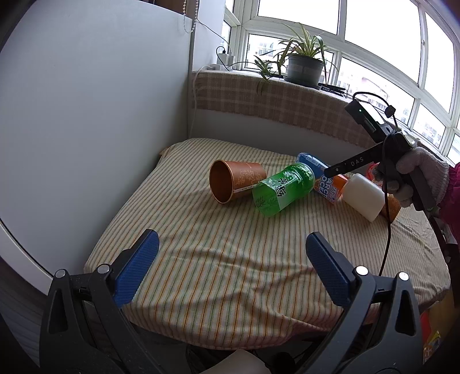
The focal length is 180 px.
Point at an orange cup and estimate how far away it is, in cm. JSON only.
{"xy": [226, 186], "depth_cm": 32.5}
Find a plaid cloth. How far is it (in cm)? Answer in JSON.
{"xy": [283, 101], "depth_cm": 49.2}
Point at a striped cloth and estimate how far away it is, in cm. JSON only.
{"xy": [232, 278], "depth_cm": 20.0}
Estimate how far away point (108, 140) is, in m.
0.28
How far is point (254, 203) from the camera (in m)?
0.32
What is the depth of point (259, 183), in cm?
28.0
